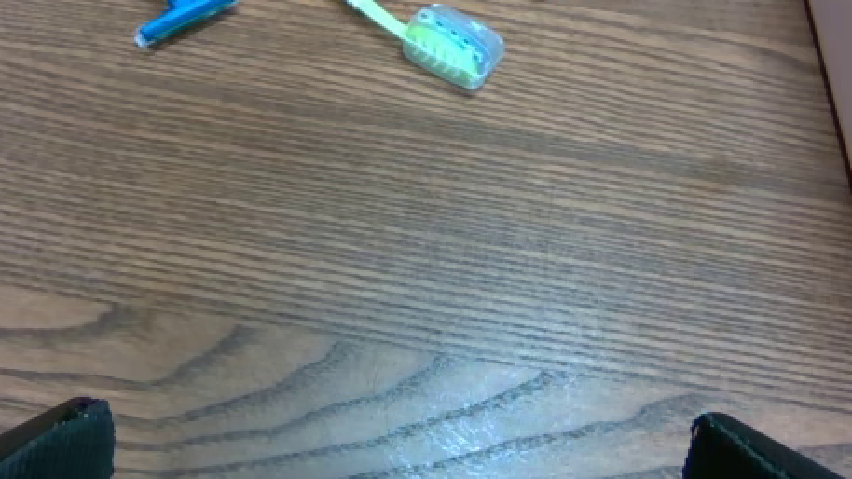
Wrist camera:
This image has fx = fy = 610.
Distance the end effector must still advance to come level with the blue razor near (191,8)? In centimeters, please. 17.0
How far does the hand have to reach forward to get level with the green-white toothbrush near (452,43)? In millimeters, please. 165
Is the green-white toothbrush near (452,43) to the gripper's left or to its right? right
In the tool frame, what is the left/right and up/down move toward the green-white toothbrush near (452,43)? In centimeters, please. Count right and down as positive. (2.1, -3.2)
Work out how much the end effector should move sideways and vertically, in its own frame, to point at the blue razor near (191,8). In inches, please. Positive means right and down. (-3.1, -1.7)
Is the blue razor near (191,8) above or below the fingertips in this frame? above
